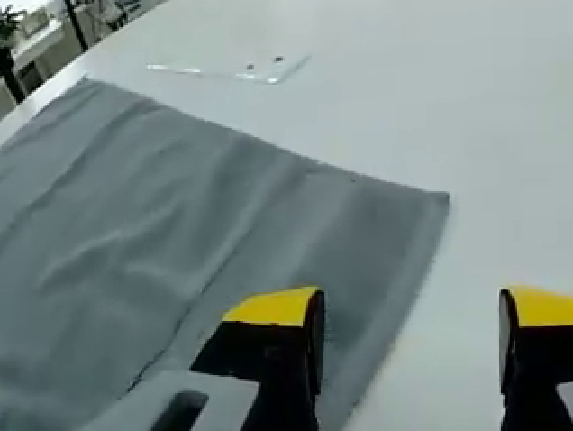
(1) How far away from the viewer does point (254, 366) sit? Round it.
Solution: 8 cm
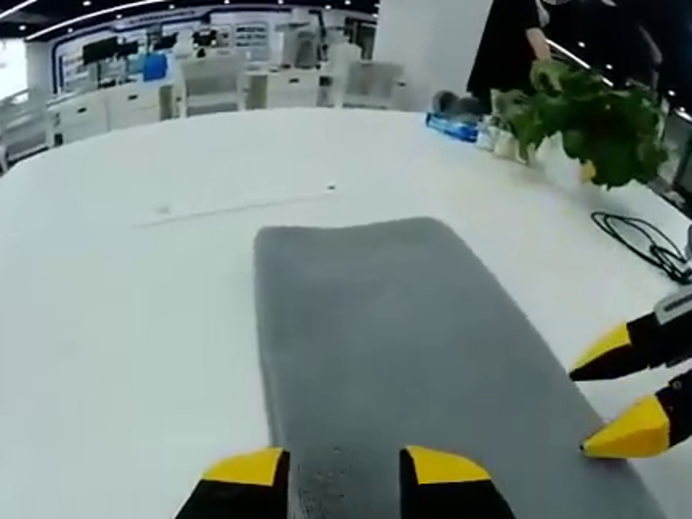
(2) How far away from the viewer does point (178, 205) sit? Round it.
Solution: 35 cm
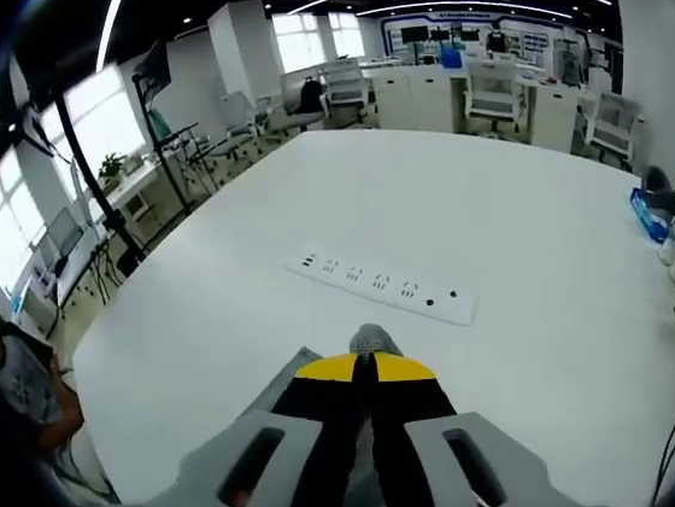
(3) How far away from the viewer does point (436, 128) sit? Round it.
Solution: 211 cm
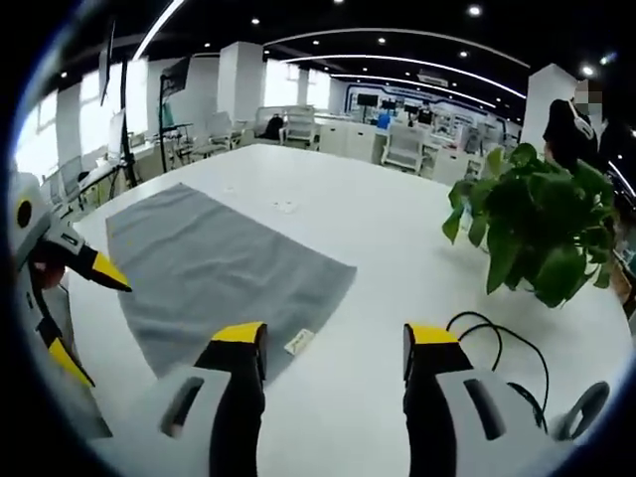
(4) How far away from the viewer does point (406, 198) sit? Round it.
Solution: 65 cm
